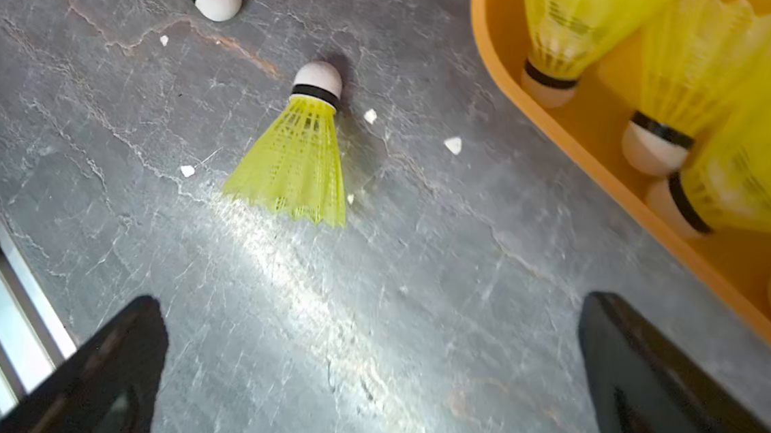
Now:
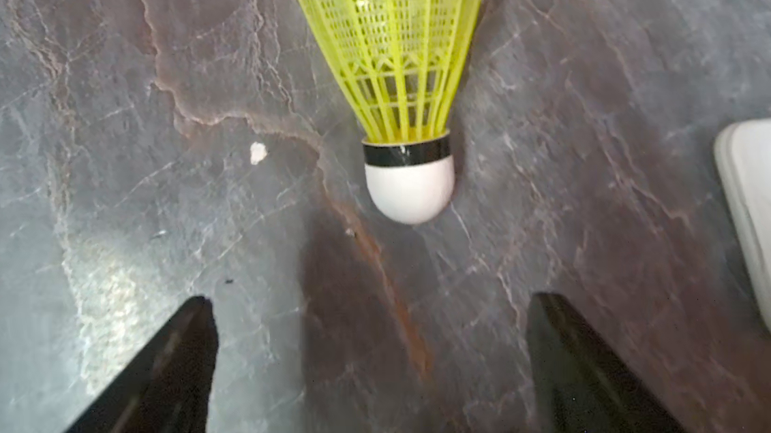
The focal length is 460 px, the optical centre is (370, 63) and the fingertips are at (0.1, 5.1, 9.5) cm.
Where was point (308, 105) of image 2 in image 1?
[174, 6]
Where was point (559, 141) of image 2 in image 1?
out of view
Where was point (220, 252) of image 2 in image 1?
[171, 87]
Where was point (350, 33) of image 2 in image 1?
out of view
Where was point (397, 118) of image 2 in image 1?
out of view
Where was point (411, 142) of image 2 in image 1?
out of view
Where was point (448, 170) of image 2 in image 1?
out of view
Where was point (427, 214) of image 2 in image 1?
[235, 7]
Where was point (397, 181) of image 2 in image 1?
[209, 1]
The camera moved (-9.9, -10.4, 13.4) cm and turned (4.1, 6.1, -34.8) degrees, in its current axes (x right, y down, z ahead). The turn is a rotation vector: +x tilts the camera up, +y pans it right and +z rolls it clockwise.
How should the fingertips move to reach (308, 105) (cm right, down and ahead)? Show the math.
Match in image 1: (174, 6)
Lens distortion: small
With the camera's turn undone = (174, 6) rotated by (-4.1, -6.1, 34.8) degrees = (181, -84)
Disparity in y = -84 - 105 = -189 px
Pixels from centre = -84 - 63 = -147 px
Depth = (focal length · move down - pixels from centre · move ahead) / disparity = (460 · (-10.4) - (-147) · 13.4) / (-189) = (-4784 - (-1969.8)) / (-189) = -2814.2 / (-189) = 14.9 cm
Right of the camera = (x - centre x) · depth / focal length = (308 - 370) · 14.9 / 460 = -2.0 cm
Down from the camera = (y - centre y) · depth / focal length = (105 - 63) · 14.9 / 460 = 1.4 cm
Offset = (right, down, depth) - fingertips = (-2.0, 1.4, 14.9) - (0.1, 5.1, 9.5) = (-2.1, -3.7, 5.4) cm
Between the fingers? no
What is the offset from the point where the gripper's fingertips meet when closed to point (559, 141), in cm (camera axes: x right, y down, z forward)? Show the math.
Match in image 1: out of view, so can't triangulate
Estimated depth ≈ 15.8 cm
Right of the camera ≈ 6.5 cm
Down from the camera ≈ 2.5 cm
Offset = (right, down, depth) - fingertips = (6.5, 2.5, 15.8) - (0.1, 5.1, 9.5) = (6.4, -2.6, 6.3) cm
Between the fingers? no
